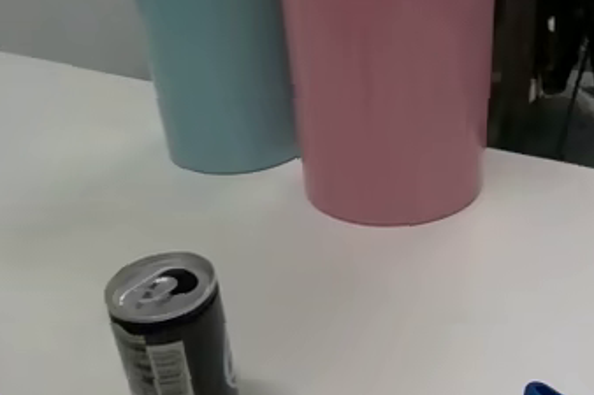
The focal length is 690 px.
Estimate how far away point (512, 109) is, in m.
0.90
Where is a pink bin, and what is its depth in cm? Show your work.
Pixel: (387, 53)
Edges: (290, 70), (490, 47)
Apparent span = √((490 - 290)² + (70 - 47)²) = 201 px
Physical span ≈ 14.5 cm
Distance = focal length · physical span / apparent span = 690 · 14.5 / 201 = 49.8 cm
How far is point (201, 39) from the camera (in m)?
0.58
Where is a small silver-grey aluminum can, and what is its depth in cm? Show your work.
Pixel: (178, 362)
Edges: (127, 375), (230, 354)
Apparent span = √((230 - 127)² + (375 - 354)²) = 105 px
Physical span ≈ 5.0 cm
Distance = focal length · physical span / apparent span = 690 · 5.0 / 105 = 32.9 cm
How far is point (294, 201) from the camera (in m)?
0.58
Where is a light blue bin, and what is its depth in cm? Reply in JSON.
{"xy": [215, 30], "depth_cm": 57.0}
